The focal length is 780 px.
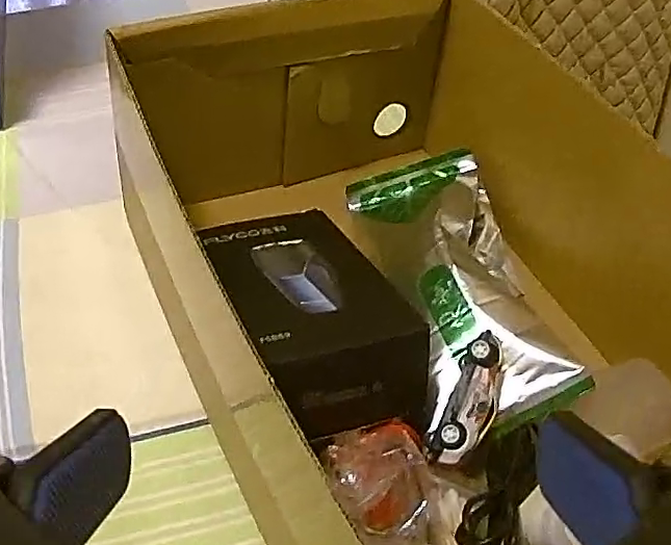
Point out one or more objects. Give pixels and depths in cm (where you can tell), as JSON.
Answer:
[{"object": "black product box", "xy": [314, 303], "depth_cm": 33.0}, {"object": "open cardboard box", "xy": [565, 156], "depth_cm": 39.5}, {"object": "small toy car", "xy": [466, 395], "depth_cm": 33.7}, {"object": "black cable", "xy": [491, 499]}]

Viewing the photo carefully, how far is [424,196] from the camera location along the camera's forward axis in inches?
17.19

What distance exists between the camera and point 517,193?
0.445 metres

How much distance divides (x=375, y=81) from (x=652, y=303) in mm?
213

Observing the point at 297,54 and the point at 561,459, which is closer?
the point at 561,459

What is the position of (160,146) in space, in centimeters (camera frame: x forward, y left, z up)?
(42.8, 9.9, 7.1)

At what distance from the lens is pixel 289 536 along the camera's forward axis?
267mm

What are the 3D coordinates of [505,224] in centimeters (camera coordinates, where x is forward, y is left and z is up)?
(46.6, -10.3, 2.9)

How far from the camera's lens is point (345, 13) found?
0.419m

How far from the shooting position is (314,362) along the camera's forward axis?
11.71 inches

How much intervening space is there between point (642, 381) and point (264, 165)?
25.4cm

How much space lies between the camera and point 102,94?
551mm

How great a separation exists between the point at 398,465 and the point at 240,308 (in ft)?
0.332

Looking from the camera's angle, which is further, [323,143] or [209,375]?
[323,143]

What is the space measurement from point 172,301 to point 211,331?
0.270 feet

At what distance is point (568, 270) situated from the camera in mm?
419

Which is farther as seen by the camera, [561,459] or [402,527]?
[402,527]

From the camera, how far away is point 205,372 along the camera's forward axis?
32.5 cm
